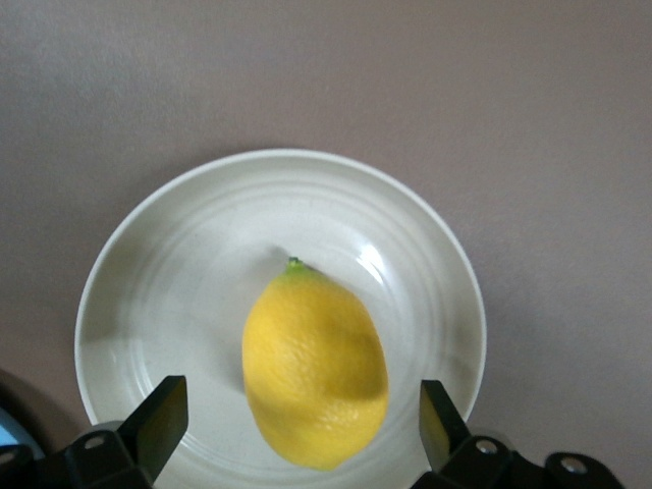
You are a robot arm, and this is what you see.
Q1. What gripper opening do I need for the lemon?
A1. 61 mm

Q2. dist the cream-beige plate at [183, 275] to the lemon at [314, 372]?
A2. 86 mm

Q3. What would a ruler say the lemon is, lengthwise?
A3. 93 mm

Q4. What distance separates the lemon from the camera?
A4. 154 mm

